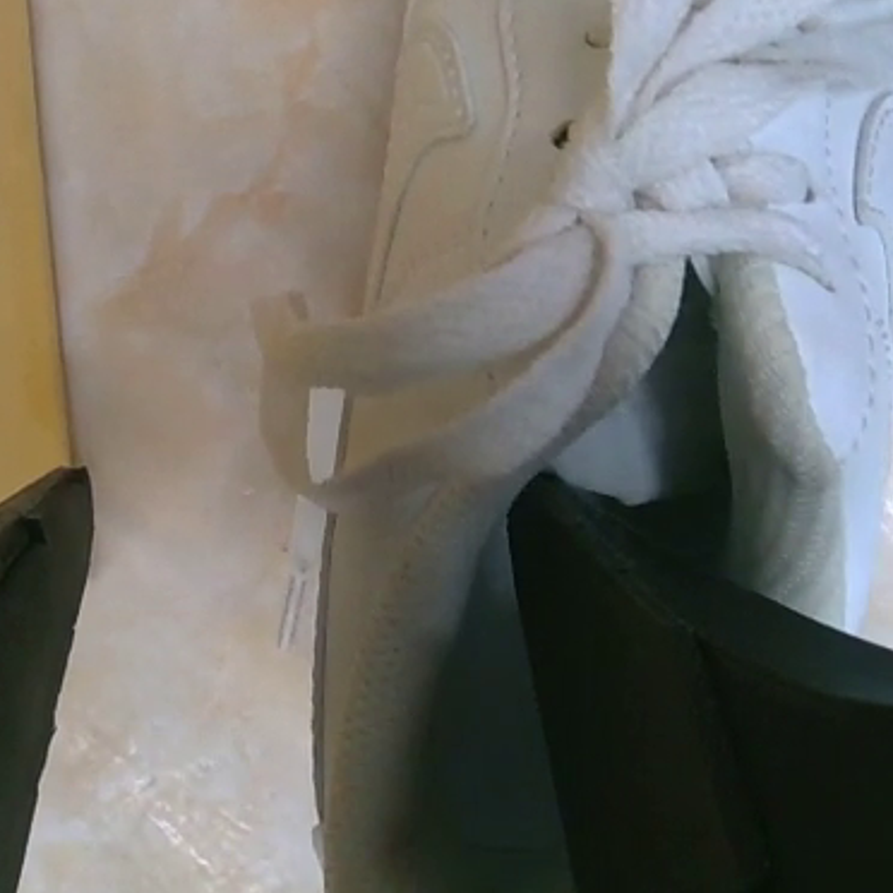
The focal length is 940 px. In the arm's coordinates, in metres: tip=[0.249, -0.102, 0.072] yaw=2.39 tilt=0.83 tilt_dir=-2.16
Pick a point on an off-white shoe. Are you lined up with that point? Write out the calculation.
Off-white shoe: pixel (675, 25)
Spot straight below the gripper: (353, 443)
Offset right in the image ≈ 0.050 m
Offset up in the image ≈ 0.064 m
Image right, in the arm's axes = (cos(yaw), sin(yaw)) = (cos(2.39), sin(2.39)) = (-0.731, 0.683)
Image up, in the arm's axes = (-sin(yaw), cos(yaw)) = (-0.683, -0.731)
Move = offset right × image right + offset up × image up = 0.050 × (-0.731, 0.683) + 0.064 × (-0.683, -0.731) = (-0.080, -0.013) m
Goal = tip + move = (0.249, -0.102) + (-0.080, -0.013) = (0.169, -0.115) m
Distance to move = √((-0.080)² + (-0.013)²) = 0.081 m
Lined up (within 0.02 m)? 0.081 ≥ 0.02, so no
